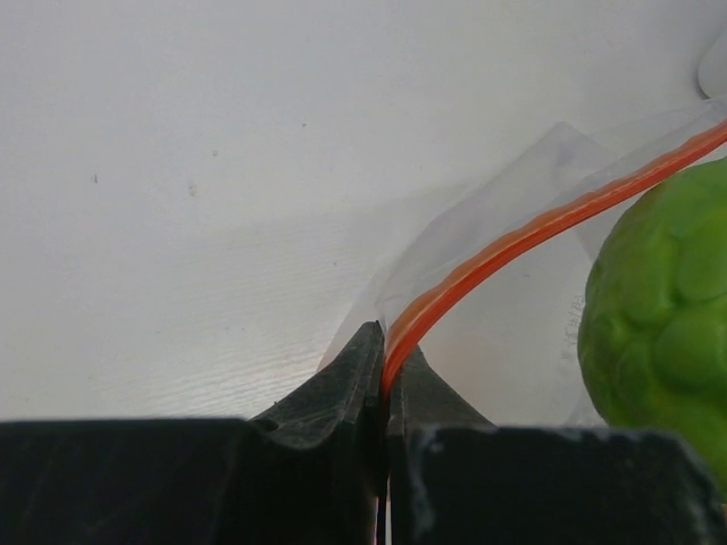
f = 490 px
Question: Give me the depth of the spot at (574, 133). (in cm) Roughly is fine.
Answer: about 43 centimeters

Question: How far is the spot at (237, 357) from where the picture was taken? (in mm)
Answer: about 362 millimeters

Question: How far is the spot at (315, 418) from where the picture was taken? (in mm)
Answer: about 81 millimeters

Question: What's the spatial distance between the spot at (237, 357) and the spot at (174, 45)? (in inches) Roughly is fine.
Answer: about 11 inches

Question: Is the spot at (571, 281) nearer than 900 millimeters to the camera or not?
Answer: yes

